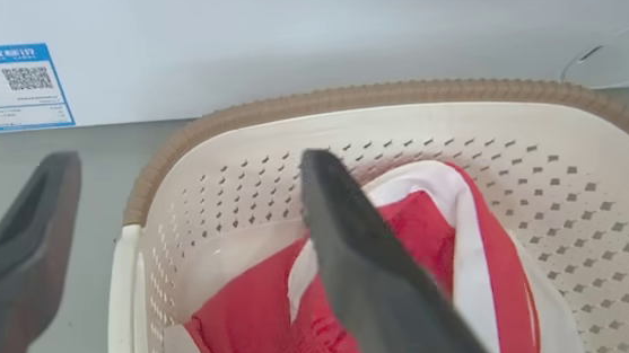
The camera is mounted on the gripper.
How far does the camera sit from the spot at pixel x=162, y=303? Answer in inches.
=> about 11.6 inches
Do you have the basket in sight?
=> yep
